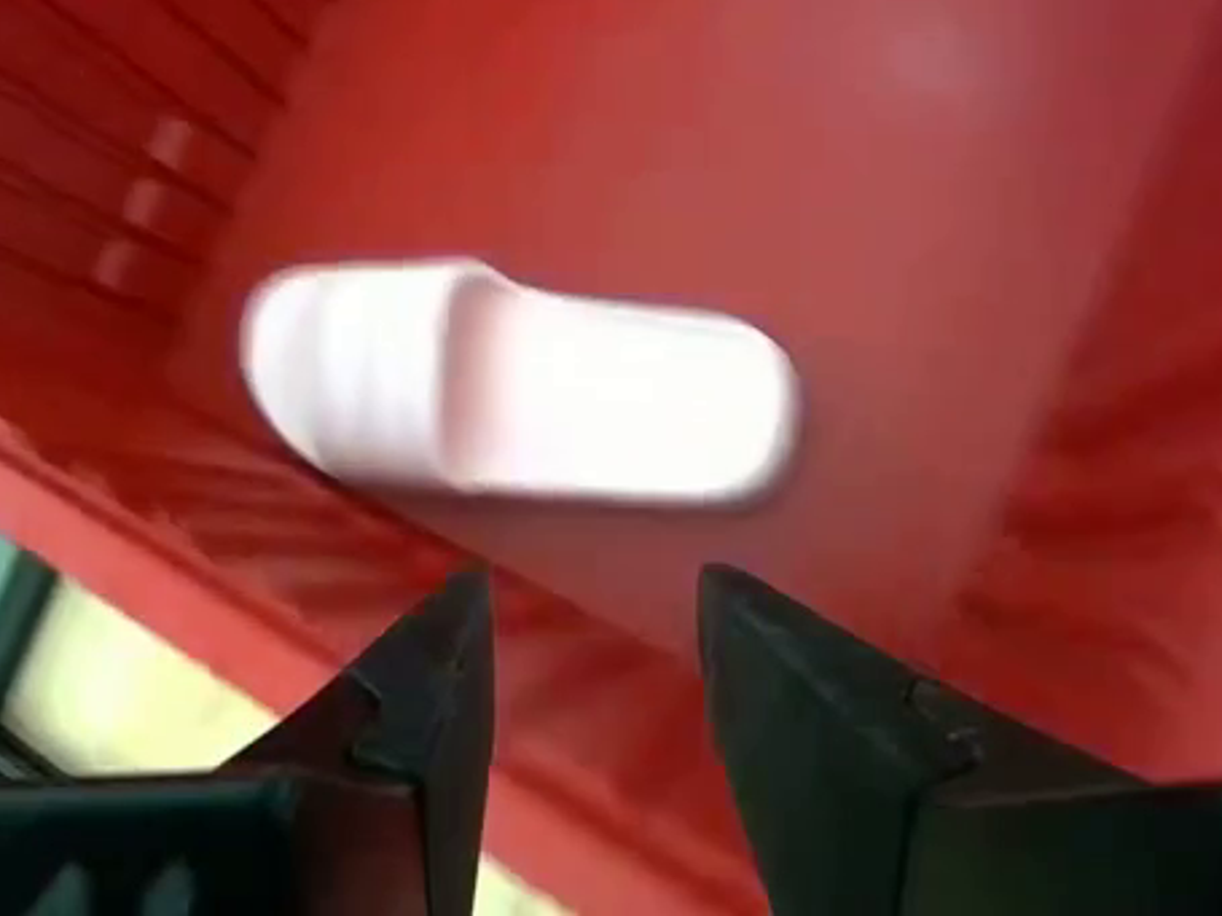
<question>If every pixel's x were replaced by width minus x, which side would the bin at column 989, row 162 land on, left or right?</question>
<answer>left</answer>
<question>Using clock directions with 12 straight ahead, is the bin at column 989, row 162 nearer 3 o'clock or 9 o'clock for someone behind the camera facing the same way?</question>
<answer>3 o'clock</answer>
